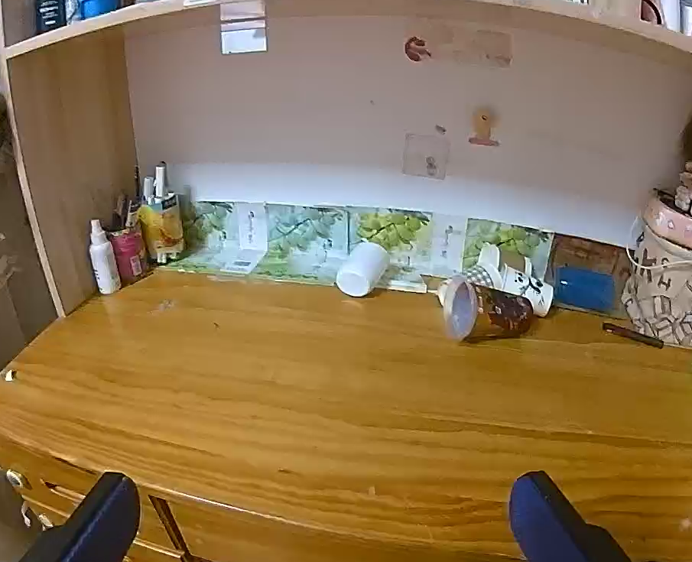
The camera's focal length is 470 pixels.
Prompt: distance camera pixel (250,93)
Response: about 0.773 meters

Prompt: distance camera pixel (623,546)
Response: about 0.354 meters

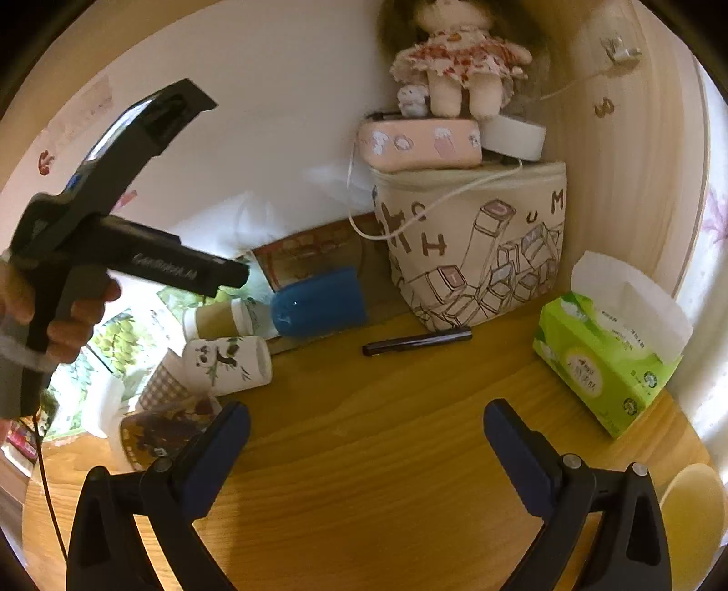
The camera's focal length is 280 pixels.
Prompt: distance camera pixel (536,239)
Response: about 0.244 meters

Prompt: distance camera pixel (510,216)
Response: about 0.218 meters

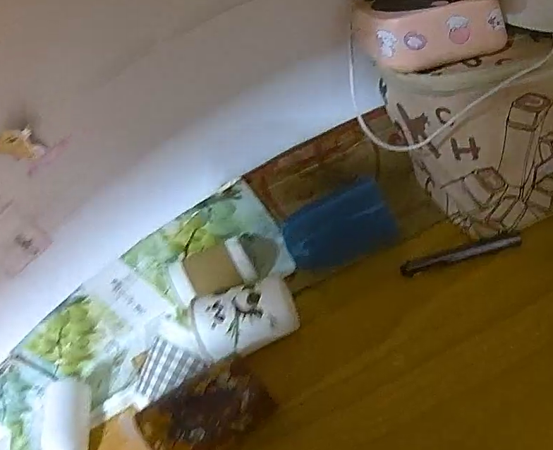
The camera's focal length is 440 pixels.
Prompt: distance camera pixel (93,359)
Response: about 0.523 meters

Prompt: distance camera pixel (298,128)
Response: about 0.430 meters

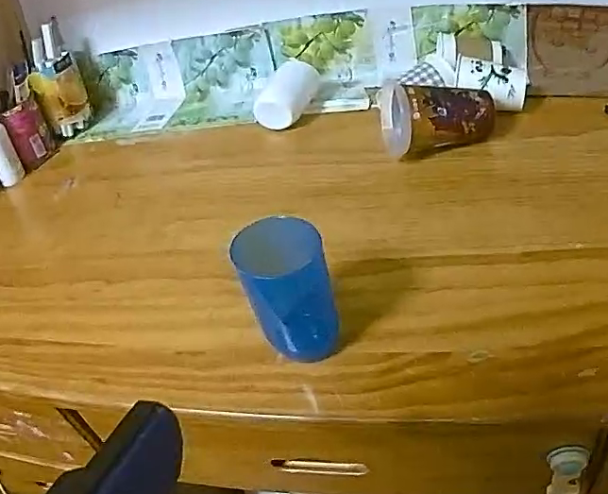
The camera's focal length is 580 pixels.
Prompt: distance camera pixel (285,326)
Response: about 0.427 meters

Prompt: distance camera pixel (512,334)
Response: about 0.432 meters

